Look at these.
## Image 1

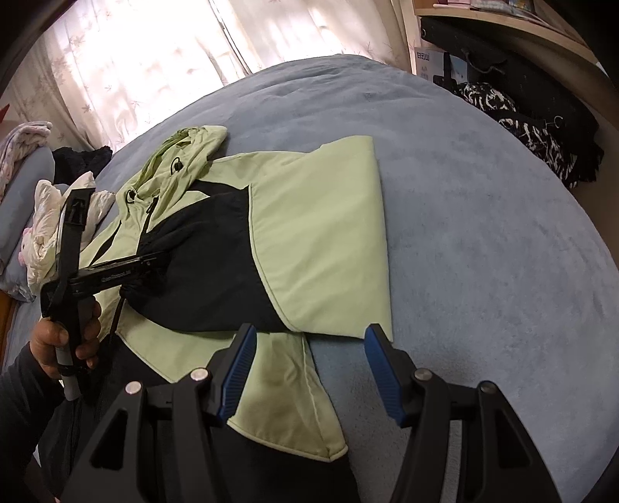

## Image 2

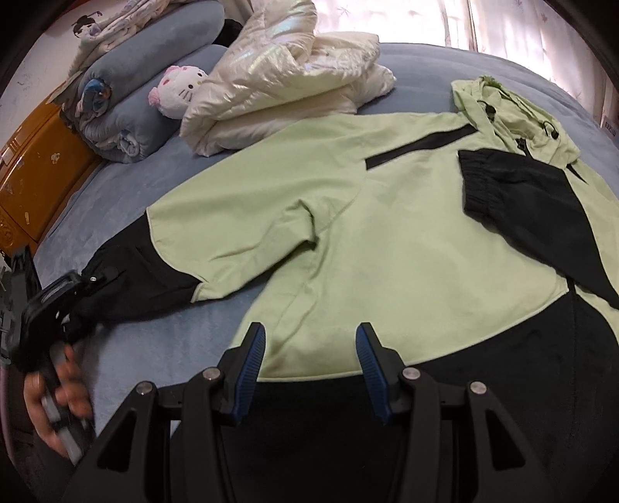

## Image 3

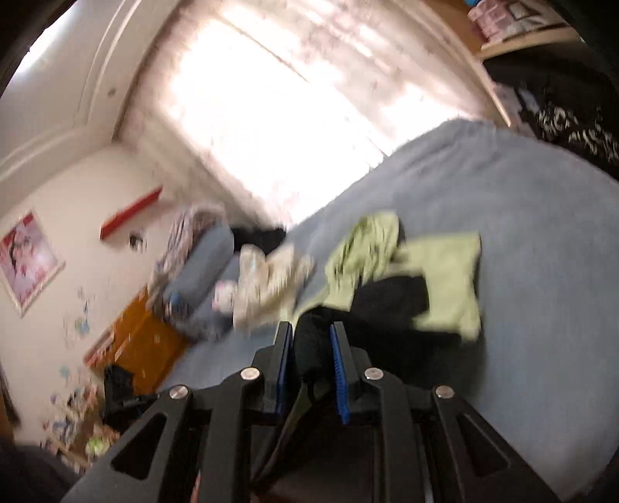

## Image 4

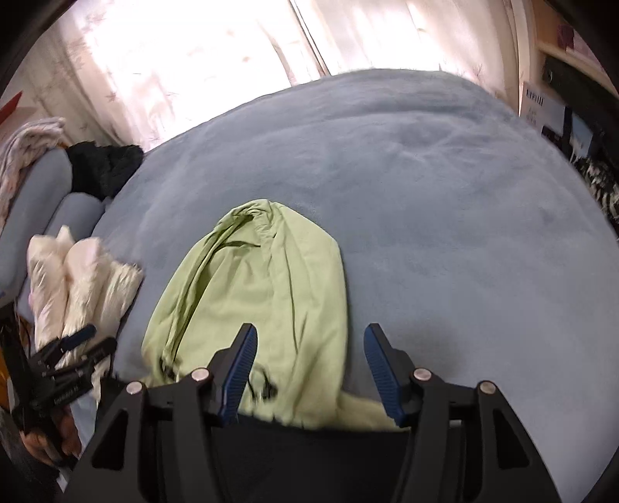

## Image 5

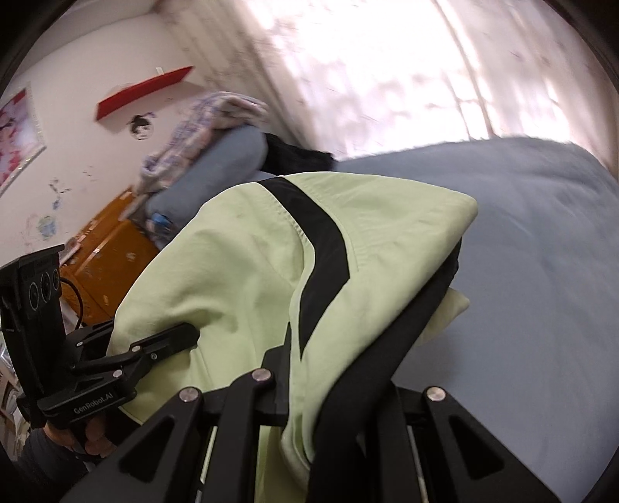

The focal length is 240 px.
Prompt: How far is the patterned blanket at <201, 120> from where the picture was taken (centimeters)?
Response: roughly 73.2 cm

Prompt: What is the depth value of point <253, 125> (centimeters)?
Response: roughly 92.5 cm

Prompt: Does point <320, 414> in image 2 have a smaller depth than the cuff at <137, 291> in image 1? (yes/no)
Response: yes

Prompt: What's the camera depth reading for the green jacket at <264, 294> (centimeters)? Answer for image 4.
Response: roughly 25.3 cm

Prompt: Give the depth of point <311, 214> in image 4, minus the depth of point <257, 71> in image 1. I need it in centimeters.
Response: -52.4 cm

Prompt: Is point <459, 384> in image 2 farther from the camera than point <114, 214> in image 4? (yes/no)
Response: no

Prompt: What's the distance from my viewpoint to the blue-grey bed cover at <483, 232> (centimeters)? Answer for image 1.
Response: roughly 17.3 cm

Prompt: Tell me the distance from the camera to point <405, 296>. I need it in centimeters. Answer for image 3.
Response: roughly 42.7 cm

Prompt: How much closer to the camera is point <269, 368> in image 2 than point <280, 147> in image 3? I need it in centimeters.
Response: 127.2 cm

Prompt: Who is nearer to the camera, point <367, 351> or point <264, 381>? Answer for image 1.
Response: point <367, 351>

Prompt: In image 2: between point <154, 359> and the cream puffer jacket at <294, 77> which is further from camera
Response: the cream puffer jacket at <294, 77>

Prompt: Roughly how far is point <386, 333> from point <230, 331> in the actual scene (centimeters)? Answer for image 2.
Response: roughly 11.9 cm

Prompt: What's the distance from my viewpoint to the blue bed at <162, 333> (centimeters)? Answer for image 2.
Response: roughly 18.8 cm

